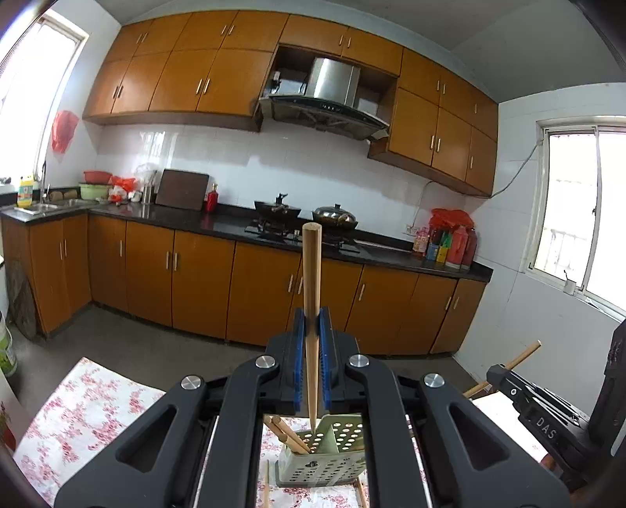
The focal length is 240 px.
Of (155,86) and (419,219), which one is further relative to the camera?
(419,219)

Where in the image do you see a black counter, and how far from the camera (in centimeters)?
(219, 225), 139.0 centimeters

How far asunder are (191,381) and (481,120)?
238.1 centimetres

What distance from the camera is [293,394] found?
66 mm

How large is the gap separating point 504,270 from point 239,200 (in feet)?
7.03

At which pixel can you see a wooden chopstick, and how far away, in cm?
(312, 274), 10.0 cm

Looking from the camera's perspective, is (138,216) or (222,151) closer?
(138,216)

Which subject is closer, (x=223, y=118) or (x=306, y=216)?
(x=223, y=118)

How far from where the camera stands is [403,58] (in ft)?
4.20

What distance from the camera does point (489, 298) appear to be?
1.55 m

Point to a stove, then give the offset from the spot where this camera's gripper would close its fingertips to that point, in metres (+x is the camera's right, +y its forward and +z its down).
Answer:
(269,230), offset (-0.265, 1.358, -0.179)

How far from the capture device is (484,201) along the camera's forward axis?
1735mm

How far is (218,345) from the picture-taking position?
141.1 cm

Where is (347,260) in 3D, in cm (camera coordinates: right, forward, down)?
(20.2, 139.1, 3.8)

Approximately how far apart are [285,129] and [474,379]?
252.9 centimetres

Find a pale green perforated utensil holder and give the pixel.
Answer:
[333,465]

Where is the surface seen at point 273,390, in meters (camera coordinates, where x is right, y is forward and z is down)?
(-0.013, 0.068, 0.044)

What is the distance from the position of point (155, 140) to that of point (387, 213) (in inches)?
81.60

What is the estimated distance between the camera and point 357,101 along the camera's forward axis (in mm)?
1681

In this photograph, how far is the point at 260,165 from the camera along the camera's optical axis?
1.72 meters

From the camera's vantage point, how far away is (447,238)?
6.044 feet
